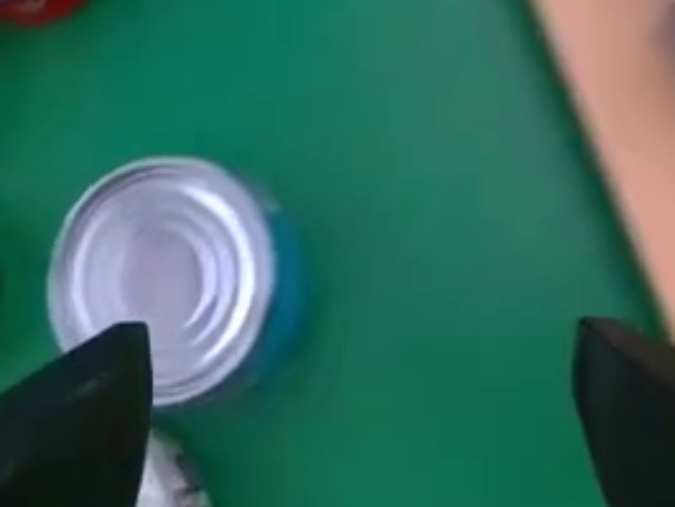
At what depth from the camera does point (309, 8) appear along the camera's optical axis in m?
0.31

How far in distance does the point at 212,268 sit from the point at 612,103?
13.0cm

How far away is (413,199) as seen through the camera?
289mm

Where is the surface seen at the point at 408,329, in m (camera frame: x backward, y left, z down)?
(-0.284, -0.023, 0.025)

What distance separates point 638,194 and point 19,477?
19.5cm

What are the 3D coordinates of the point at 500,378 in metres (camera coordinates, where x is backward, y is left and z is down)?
(-0.275, -0.052, 0.040)

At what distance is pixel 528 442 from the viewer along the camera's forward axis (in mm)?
270

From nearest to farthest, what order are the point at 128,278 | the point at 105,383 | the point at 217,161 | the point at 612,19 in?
1. the point at 105,383
2. the point at 612,19
3. the point at 128,278
4. the point at 217,161

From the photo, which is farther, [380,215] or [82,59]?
[82,59]

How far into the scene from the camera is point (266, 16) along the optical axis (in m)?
0.31

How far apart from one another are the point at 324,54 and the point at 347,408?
127mm

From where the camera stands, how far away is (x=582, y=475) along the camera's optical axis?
10.44 inches

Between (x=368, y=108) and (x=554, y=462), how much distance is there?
0.436 feet

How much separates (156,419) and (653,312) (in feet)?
0.57

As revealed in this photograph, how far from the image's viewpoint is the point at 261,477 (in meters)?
0.29

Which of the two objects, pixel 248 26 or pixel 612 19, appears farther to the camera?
pixel 248 26

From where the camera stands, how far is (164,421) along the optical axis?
0.30 meters

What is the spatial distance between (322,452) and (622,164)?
0.446 feet

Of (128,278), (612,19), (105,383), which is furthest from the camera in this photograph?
(128,278)

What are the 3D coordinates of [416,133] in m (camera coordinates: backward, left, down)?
(-0.291, -0.027, -0.042)

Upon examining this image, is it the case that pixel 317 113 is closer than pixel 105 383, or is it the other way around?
pixel 105 383

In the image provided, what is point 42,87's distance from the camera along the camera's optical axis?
13.06 inches

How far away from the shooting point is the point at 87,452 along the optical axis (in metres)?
0.08
